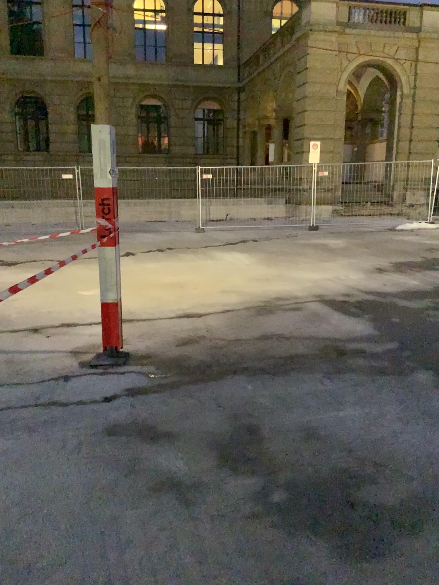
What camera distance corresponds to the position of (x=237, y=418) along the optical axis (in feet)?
10.6

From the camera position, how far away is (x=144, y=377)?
394 centimetres

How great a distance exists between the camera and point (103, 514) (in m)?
2.31

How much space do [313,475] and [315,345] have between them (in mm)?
2090

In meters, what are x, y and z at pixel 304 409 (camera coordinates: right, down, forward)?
(0.58, 0.84, 3.31)

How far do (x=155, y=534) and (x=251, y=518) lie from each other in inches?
17.5

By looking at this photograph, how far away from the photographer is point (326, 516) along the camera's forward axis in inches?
88.7

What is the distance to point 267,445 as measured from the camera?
2.87 m

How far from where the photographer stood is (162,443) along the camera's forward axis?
293 centimetres

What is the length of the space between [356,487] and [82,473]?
1.45 meters

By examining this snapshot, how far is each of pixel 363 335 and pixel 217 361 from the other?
1.53 m

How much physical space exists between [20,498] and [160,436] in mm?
860

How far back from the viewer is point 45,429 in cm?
312

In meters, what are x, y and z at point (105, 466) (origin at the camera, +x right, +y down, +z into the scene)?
(-0.63, 1.00, 2.70)

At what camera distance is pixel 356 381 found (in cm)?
372

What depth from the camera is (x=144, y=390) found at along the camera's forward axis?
12.1 ft

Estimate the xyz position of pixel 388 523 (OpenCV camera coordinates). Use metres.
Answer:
(0.77, 1.08, 2.20)
